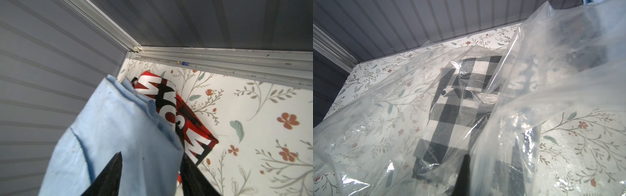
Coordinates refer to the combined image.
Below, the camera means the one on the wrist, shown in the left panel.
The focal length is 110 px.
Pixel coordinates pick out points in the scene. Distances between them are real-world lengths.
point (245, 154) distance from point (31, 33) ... 514 mm.
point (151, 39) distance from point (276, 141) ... 360 mm.
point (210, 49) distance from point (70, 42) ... 405 mm.
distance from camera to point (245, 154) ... 148 mm.
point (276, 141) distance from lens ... 134 mm.
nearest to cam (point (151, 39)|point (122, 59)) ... Point (151, 39).
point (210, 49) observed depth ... 259 mm.
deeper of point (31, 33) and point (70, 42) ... Point (70, 42).
